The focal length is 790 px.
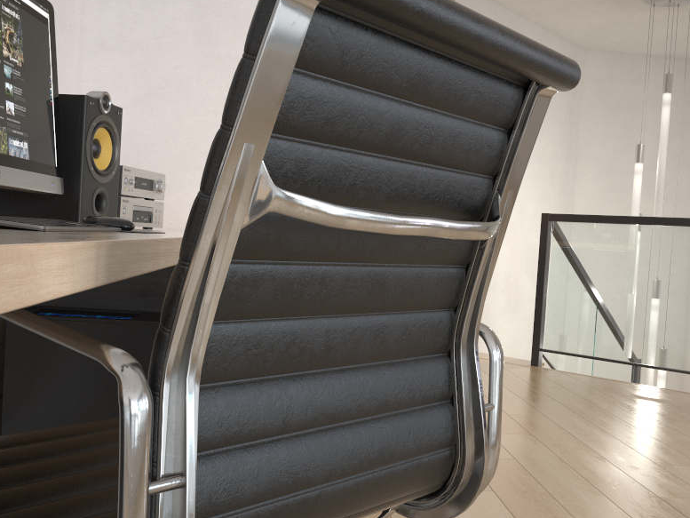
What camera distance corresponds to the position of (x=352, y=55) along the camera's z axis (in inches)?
27.4

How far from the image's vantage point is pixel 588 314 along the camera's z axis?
492 cm

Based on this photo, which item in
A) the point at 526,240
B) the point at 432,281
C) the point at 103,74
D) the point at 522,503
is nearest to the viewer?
the point at 432,281

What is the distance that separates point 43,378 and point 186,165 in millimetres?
1069

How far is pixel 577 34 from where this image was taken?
7.01 m

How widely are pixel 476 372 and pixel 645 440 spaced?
8.48 ft

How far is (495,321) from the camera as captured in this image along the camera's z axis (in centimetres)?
659

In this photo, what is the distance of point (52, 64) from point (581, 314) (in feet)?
12.6

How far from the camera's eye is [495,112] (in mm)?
893

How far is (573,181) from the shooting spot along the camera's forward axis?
7.53 metres

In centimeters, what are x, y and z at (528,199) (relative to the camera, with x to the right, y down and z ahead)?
(161, -52, 688)

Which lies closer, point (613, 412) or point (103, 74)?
point (103, 74)

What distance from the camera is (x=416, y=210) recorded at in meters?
0.86

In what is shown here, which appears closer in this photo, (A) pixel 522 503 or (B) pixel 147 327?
(B) pixel 147 327

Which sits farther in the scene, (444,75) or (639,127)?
(639,127)

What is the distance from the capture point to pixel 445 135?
0.84 meters

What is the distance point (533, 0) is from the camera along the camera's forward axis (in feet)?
20.1

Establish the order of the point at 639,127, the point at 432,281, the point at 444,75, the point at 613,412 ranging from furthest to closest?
1. the point at 639,127
2. the point at 613,412
3. the point at 432,281
4. the point at 444,75

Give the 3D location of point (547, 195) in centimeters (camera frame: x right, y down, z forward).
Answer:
(184, -57, 715)

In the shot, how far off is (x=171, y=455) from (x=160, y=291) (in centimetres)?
157

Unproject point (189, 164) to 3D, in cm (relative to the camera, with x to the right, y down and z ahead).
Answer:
(-55, -33, 279)

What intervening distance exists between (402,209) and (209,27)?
215 centimetres

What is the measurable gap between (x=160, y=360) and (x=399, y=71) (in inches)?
13.6
